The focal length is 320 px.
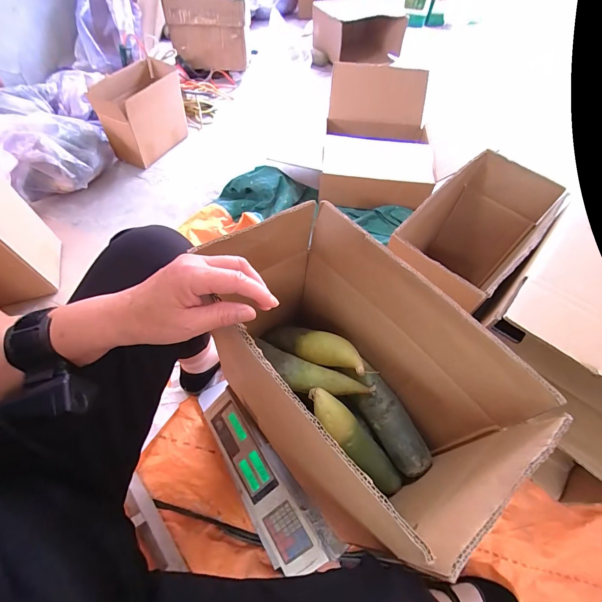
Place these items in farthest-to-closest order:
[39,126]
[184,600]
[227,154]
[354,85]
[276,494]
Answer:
[227,154], [354,85], [39,126], [276,494], [184,600]

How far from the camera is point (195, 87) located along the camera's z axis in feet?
4.605

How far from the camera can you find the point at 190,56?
1.615 metres

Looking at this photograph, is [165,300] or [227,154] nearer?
[165,300]

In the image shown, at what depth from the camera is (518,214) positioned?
28.34 inches

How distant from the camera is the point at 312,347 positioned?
501mm

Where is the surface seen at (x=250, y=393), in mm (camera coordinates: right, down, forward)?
(-93, 171, 598)

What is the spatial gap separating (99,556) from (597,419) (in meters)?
0.711

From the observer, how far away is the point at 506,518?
0.616 m

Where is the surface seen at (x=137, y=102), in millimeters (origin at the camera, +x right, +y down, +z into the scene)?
(-561, -682, 1103)

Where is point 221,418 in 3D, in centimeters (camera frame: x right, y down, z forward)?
(-16.1, 23.8, 65.1)

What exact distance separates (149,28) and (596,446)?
8.275 feet

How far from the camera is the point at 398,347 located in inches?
17.84

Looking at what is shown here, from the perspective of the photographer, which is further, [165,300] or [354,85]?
[354,85]

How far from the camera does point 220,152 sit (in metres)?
1.361

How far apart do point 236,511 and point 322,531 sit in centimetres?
18.2

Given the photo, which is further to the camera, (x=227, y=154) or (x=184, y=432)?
(x=227, y=154)

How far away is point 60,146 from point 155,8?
1.151m

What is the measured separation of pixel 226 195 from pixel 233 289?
0.915 meters

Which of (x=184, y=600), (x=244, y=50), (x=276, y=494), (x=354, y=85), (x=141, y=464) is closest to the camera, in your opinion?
(x=184, y=600)

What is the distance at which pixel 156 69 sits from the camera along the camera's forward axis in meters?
1.200

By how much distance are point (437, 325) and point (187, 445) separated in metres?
0.559

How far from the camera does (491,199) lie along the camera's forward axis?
2.421ft
